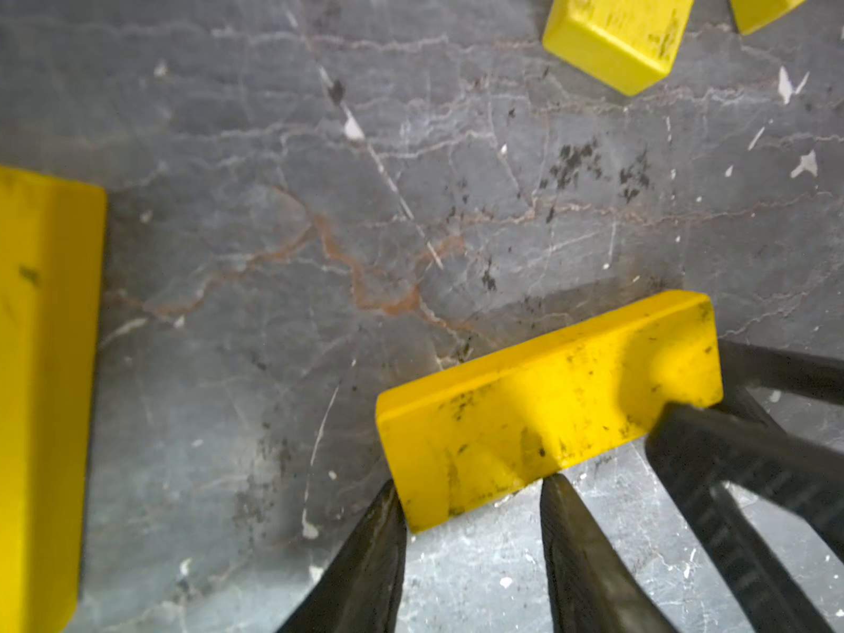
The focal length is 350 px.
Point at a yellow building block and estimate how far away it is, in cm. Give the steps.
Pixel: (616, 38)
Opposite edges: (544, 48), (678, 48)
Apparent span = 678 - 544 = 134 px
Real span ≈ 3.0 cm
Depth = focal length × real span / apparent span = 350 × 3.0 / 134 = 7.8 cm
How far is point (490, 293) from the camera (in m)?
0.093
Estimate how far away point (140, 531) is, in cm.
8.1
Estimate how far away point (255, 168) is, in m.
0.076
